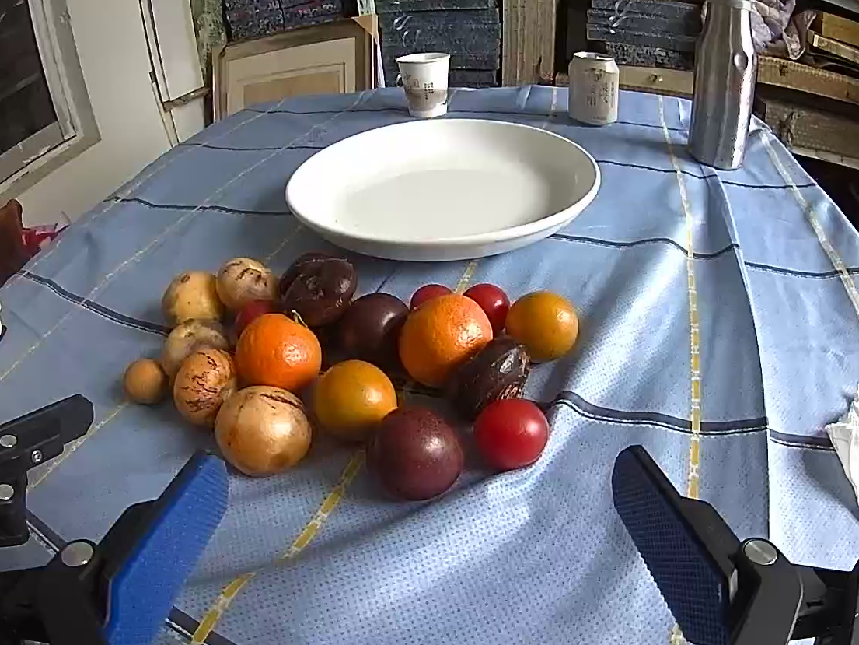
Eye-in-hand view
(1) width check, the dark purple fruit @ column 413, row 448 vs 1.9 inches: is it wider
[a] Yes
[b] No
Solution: b
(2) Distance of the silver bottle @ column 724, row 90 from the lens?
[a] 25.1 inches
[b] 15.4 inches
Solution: b
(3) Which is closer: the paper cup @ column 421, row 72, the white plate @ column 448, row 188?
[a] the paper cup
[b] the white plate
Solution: b
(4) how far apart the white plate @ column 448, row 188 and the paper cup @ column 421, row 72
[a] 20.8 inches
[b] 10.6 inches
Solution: b
